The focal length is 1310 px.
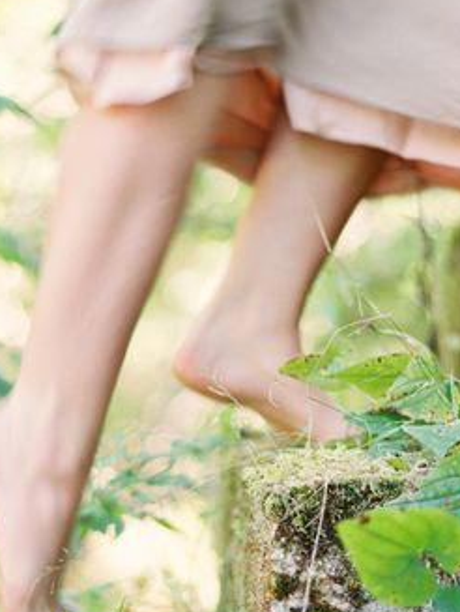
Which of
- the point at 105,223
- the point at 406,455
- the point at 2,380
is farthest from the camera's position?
the point at 2,380

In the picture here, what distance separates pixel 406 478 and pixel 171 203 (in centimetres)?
52

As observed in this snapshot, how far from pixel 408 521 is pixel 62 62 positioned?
89 cm

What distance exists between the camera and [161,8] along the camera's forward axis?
62.0 inches

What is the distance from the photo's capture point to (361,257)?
4.10 metres

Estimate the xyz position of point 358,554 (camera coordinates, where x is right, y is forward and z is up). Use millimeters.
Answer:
(98, 989, -191)

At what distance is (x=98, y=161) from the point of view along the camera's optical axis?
1.59 m

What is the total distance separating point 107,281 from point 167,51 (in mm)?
277

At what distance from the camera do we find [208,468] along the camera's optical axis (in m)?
2.66

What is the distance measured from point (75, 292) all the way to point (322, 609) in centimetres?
56

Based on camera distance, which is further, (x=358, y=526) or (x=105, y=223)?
(x=105, y=223)

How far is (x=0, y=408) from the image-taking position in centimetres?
169

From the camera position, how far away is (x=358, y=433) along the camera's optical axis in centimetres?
161

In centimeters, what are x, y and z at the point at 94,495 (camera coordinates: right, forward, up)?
(-22, 210, -31)

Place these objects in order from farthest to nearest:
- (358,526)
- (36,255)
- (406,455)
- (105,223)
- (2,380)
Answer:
(36,255) → (2,380) → (105,223) → (406,455) → (358,526)

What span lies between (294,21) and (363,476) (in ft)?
2.38

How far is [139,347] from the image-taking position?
695 cm

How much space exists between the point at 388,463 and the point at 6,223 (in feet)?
12.7

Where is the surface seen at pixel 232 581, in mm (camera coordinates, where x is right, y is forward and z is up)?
(4, 1918, -409)

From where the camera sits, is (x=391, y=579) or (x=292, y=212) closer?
(x=391, y=579)

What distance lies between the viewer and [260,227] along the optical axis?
1.78 m

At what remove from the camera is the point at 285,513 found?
1.22 metres
